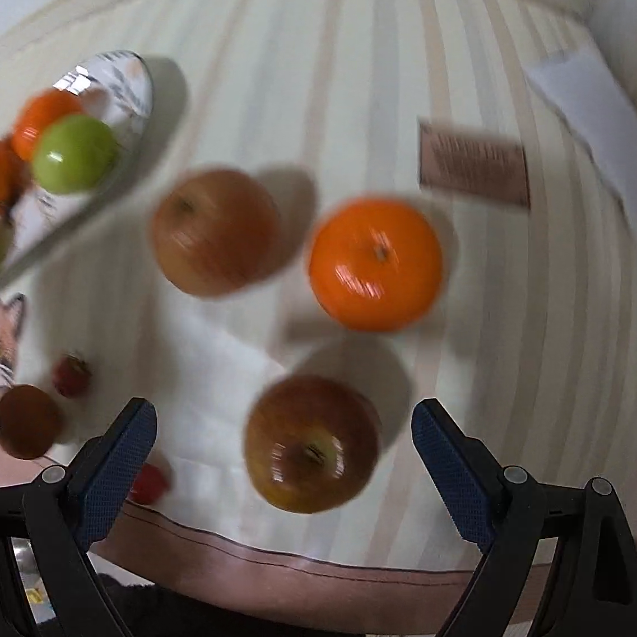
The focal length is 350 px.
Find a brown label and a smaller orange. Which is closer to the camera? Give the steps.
Brown label: pixel (486, 165), depth ~ 16.9 cm
Smaller orange: pixel (376, 266), depth ~ 13.7 cm
Compare the depths: 13.7 < 16.9
Closer: smaller orange
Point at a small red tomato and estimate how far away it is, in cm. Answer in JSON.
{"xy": [71, 375], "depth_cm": 19.1}
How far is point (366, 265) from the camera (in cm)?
13.8
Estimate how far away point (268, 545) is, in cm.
17.5
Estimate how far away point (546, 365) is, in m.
0.154
